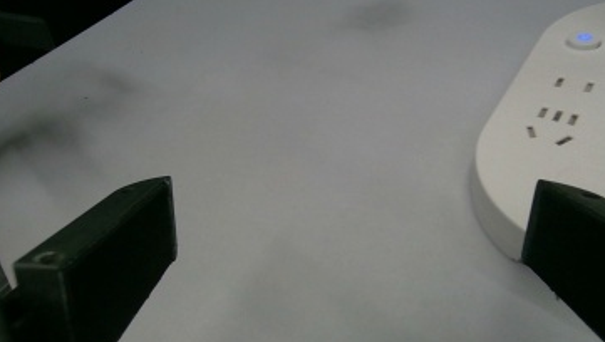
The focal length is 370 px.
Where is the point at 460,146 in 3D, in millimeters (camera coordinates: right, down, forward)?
(92, -14, 209)

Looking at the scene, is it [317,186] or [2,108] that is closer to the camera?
[317,186]

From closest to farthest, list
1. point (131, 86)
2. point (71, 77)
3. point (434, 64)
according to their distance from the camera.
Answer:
point (434, 64), point (131, 86), point (71, 77)

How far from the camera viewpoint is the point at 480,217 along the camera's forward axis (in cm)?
17.5

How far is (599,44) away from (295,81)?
0.649 ft

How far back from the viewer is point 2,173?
1.131ft

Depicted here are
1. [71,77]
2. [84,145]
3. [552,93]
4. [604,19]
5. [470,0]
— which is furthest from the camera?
[71,77]

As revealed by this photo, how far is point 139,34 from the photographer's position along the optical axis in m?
0.46

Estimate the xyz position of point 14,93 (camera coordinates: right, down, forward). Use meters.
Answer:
(-0.364, -0.099, 0.463)

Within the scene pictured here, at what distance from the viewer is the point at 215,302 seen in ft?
0.65

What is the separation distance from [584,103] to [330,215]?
137 mm

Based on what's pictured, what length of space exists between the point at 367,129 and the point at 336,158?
0.097 feet

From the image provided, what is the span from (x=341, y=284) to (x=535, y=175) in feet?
0.33

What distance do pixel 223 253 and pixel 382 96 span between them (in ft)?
0.49

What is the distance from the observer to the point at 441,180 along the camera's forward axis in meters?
0.20

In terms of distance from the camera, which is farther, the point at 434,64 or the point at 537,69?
the point at 434,64

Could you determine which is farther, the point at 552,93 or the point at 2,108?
the point at 2,108

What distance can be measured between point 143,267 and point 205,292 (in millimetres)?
135

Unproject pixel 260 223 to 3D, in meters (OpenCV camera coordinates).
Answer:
(-0.025, 0.031, 0.220)

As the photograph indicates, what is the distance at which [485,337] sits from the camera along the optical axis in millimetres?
148

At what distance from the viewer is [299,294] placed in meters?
0.18

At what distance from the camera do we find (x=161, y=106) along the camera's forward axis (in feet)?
1.10

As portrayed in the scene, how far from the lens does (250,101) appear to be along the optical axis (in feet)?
0.98
